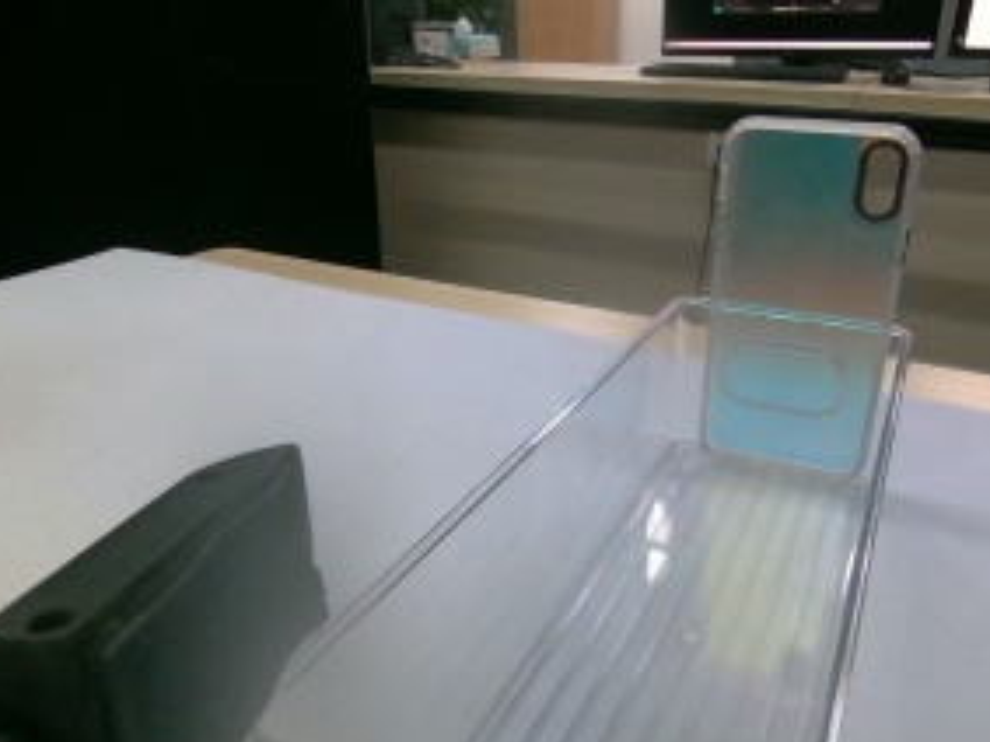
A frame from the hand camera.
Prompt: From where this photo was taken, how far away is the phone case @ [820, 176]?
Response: 28.8 cm.

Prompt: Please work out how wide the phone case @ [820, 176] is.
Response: 7.4 cm.

